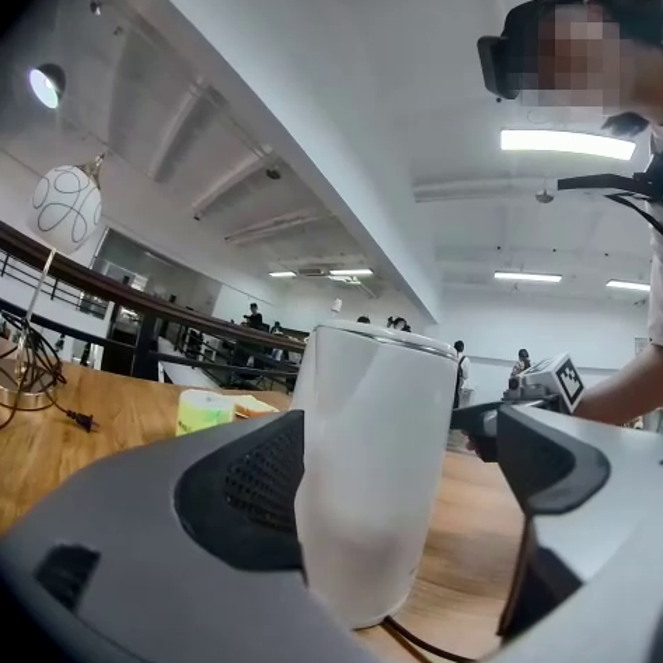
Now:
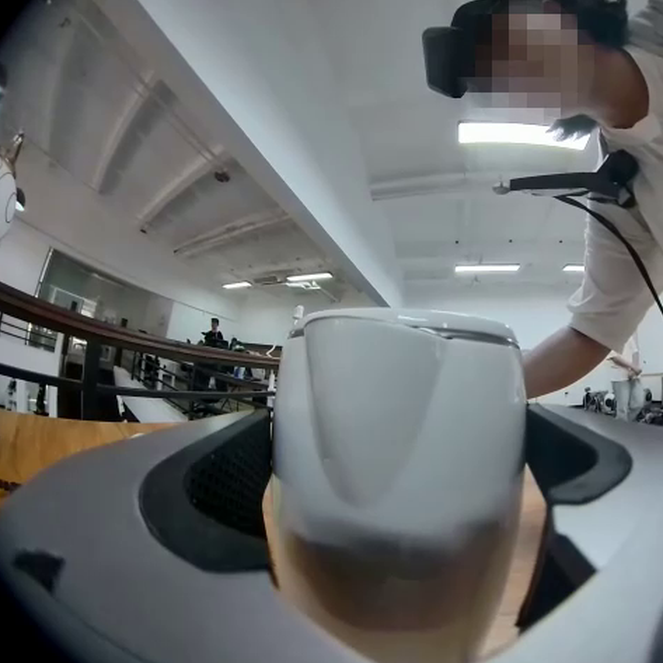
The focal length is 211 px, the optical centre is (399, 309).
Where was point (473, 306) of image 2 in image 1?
[510, 314]
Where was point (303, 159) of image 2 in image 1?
[349, 162]
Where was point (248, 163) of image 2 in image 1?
[296, 165]
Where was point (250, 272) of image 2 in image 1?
[295, 263]
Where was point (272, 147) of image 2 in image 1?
[320, 152]
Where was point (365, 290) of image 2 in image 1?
[403, 290]
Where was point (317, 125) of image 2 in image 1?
[363, 129]
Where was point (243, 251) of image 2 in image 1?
[290, 243]
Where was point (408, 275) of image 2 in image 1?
[447, 277]
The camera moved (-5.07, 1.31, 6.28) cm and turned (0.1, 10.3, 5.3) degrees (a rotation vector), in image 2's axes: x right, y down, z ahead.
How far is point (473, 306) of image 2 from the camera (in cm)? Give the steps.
Same point in image 1: (510, 314)
Lens distortion: too large to triangulate
Depth by eye ≈ 493.9 cm
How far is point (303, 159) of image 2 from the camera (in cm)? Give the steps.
Same point in image 1: (349, 162)
Lens distortion: too large to triangulate
Depth by eye ≈ 145.1 cm
